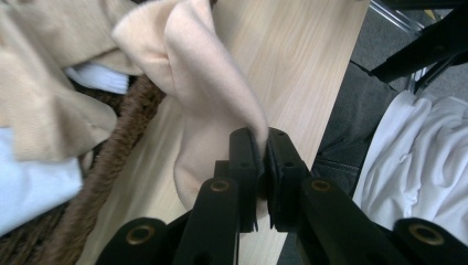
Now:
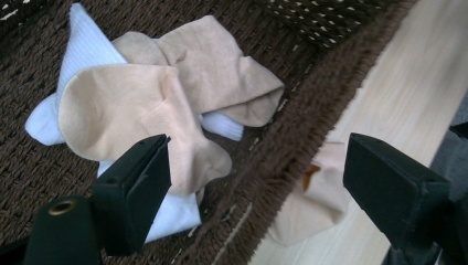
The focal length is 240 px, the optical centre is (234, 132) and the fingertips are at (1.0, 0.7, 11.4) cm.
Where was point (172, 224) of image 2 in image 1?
[49, 196]
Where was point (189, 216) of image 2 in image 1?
[69, 184]
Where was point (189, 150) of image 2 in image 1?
[49, 105]
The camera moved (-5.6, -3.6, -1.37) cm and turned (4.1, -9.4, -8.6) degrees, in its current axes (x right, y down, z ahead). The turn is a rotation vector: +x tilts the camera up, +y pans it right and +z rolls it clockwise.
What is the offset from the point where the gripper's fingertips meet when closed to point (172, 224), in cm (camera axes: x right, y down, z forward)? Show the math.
Match in image 1: (49, 196)
Lens distortion: small
Without the rotation = (49, 196) rotated by (-4.1, 9.4, 8.6) degrees = (95, 184)
Disparity in x = 95 - 172 = -77 px
Pixels from centre = 95 - 234 = -139 px
Depth = (focal length × move right - pixels from centre × move ahead) / disparity = (240 × (-5.6) - (-139) × (-1.37)) / (-77) = (-1344 - 190.43) / (-77) = -1534.43 / (-77) = 19.9 cm
Right of the camera = (x - centre x) × depth / focal length = (172 - 234) × 19.9 / 240 = -5.1 cm
Down from the camera = (y - centre y) × depth / focal length = (224 - 132) × 19.9 / 240 = 7.6 cm
From the fingertips = (right, down, depth) - fingertips = (-5.1, 7.6, 19.9) - (1.0, 0.7, 11.4) = (-6.1, 6.9, 8.5) cm
If I closed now, would that point be between the fingertips? no
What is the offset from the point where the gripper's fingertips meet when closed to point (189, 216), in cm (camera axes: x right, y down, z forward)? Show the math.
Match in image 1: (69, 184)
Lens distortion: small
Without the rotation = (69, 184) rotated by (-4.1, 9.4, 8.6) degrees = (113, 176)
Disparity in x = 113 - 189 = -76 px
Pixels from centre = 113 - 234 = -121 px
Depth = (focal length × move right - pixels from centre × move ahead) / disparity = (240 × (-5.6) - (-121) × (-1.37)) / (-76) = (-1344 - 165.77) / (-76) = -1509.77 / (-76) = 19.9 cm
Right of the camera = (x - centre x) × depth / focal length = (189 - 234) × 19.9 / 240 = -3.7 cm
Down from the camera = (y - centre y) × depth / focal length = (216 - 132) × 19.9 / 240 = 7.0 cm
From the fingertips = (right, down, depth) - fingertips = (-3.7, 7.0, 19.9) - (1.0, 0.7, 11.4) = (-4.7, 6.3, 8.5) cm
If I closed now, would that point be between the fingertips? no
